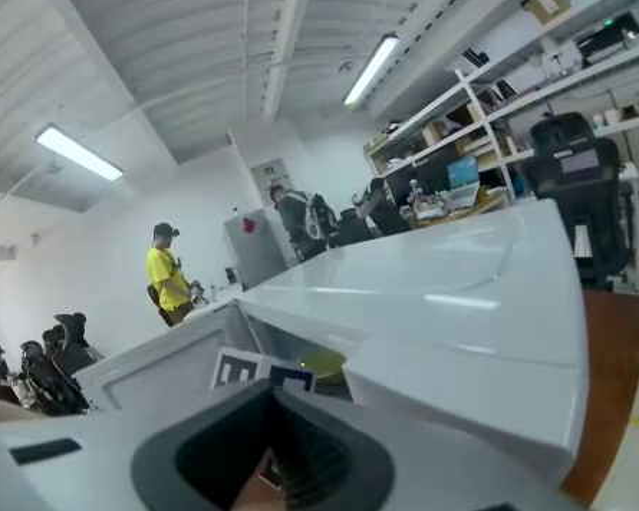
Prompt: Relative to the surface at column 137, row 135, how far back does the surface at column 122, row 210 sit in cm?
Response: 54 centimetres more distance.

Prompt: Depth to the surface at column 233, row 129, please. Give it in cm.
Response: 277 centimetres, roughly.

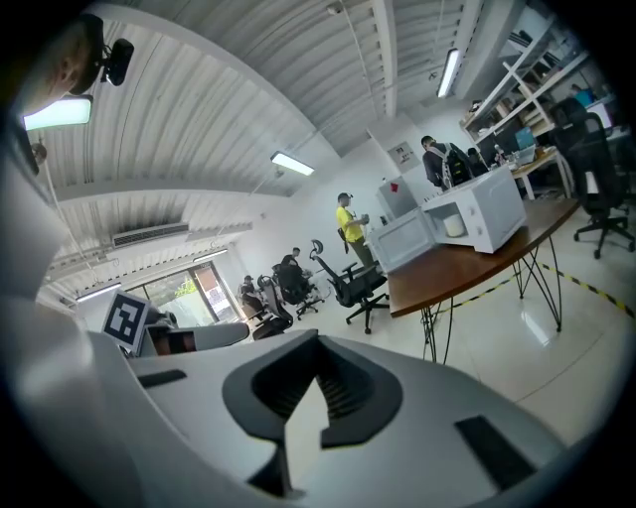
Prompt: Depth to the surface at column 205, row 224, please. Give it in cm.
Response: 316 centimetres, roughly.

